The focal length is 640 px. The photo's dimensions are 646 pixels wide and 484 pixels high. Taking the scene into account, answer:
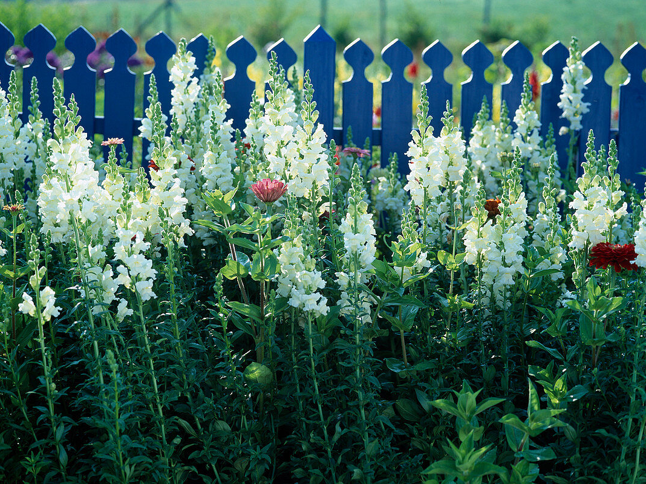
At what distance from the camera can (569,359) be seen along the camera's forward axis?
1.93 metres

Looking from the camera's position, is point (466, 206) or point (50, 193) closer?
point (50, 193)

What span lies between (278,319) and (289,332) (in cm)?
7

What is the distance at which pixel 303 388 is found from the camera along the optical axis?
6.84 feet

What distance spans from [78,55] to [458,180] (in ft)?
10.0

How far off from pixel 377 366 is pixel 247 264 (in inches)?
22.2

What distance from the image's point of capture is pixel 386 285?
201 cm

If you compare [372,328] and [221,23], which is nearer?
[372,328]

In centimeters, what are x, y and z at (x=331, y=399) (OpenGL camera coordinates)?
(3, -52, -210)

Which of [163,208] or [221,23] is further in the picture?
[221,23]

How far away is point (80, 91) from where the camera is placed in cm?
436

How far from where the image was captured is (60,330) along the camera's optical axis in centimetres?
201

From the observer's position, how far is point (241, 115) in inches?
167

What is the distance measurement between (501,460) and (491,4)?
86.0 ft

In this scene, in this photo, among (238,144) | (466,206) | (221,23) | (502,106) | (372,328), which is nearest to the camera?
(372,328)

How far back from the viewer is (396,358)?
86.4 inches

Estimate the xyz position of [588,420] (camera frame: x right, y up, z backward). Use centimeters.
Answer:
(82, -55, -196)

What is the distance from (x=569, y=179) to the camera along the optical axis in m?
3.97

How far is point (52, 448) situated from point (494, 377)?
1.47m

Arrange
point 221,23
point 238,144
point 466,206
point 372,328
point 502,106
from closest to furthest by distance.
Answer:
point 372,328, point 466,206, point 238,144, point 502,106, point 221,23

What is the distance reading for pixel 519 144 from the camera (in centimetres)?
342

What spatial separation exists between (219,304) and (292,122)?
1.30 meters

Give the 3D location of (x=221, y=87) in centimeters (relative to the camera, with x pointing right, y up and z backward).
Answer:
(-47, 72, -299)
